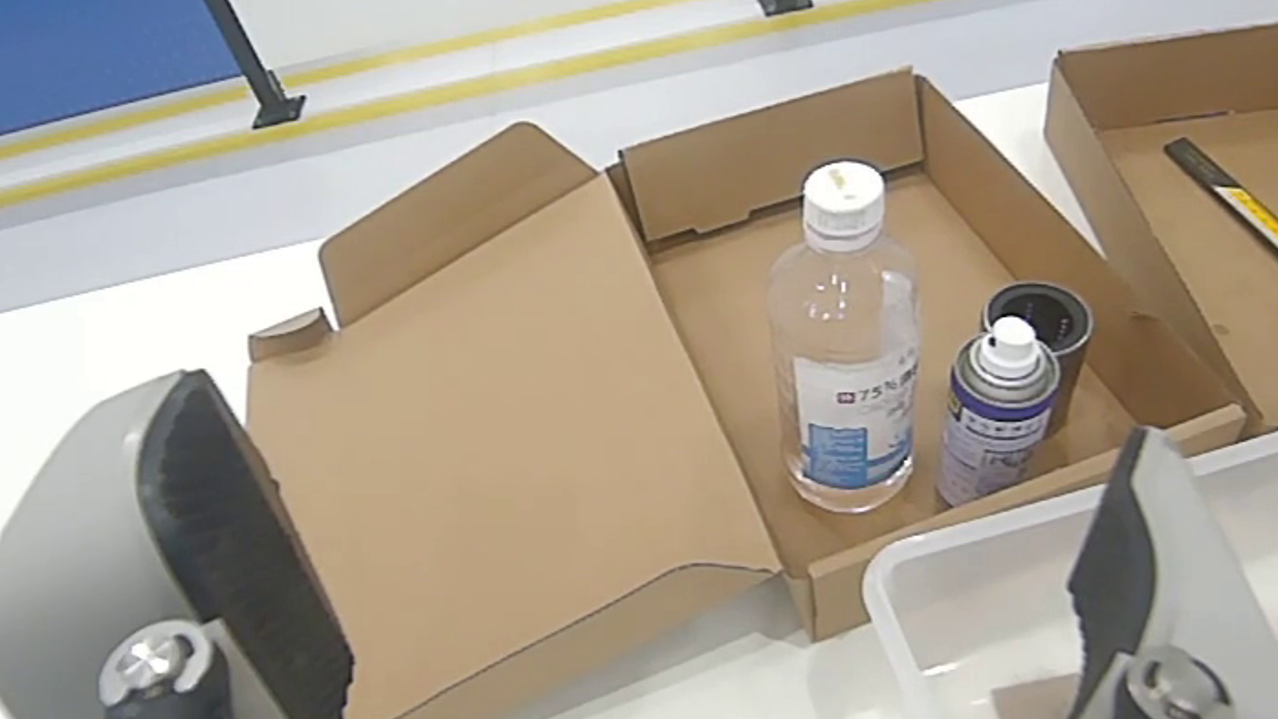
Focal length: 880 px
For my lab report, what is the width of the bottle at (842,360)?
about 6.2 cm

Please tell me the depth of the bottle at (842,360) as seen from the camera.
about 36.7 cm

